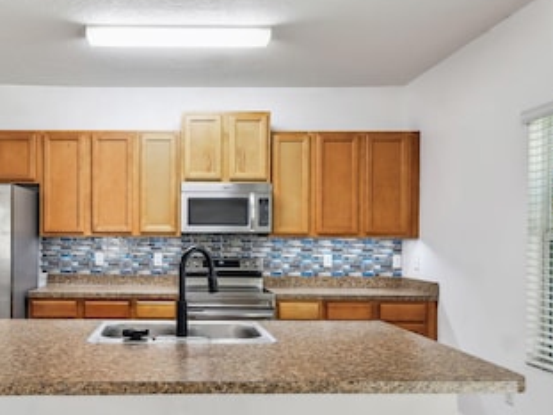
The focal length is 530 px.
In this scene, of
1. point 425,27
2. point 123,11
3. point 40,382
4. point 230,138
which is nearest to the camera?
point 40,382

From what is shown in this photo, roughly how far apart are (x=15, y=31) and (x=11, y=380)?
2497mm

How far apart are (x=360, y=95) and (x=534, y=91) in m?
1.76

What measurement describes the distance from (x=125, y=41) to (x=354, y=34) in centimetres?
144

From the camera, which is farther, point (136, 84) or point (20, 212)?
point (136, 84)

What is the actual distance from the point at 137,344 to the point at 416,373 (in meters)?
0.96

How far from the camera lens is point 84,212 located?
161 inches

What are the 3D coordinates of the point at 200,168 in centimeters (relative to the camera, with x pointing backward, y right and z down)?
(-417, -63, -31)

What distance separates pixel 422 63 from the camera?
13.8 ft

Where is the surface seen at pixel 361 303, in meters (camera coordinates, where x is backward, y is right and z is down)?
(-4.11, 0.61, 0.73)

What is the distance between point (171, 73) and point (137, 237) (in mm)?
1370

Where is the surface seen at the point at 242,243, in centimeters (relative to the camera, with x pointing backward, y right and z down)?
(-451, -31, 31)

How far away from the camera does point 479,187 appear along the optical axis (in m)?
3.71

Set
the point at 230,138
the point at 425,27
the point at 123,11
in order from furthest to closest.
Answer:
the point at 230,138 > the point at 425,27 > the point at 123,11

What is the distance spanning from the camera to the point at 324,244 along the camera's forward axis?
184 inches

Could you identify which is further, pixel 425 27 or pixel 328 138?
pixel 328 138

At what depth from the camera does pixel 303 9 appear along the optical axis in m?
3.08

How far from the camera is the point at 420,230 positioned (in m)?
4.51

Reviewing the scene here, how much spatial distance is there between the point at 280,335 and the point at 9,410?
1077 millimetres

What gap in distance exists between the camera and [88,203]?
4090 mm

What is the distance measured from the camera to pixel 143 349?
1803mm

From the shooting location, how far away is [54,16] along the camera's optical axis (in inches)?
116

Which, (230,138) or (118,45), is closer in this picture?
(118,45)
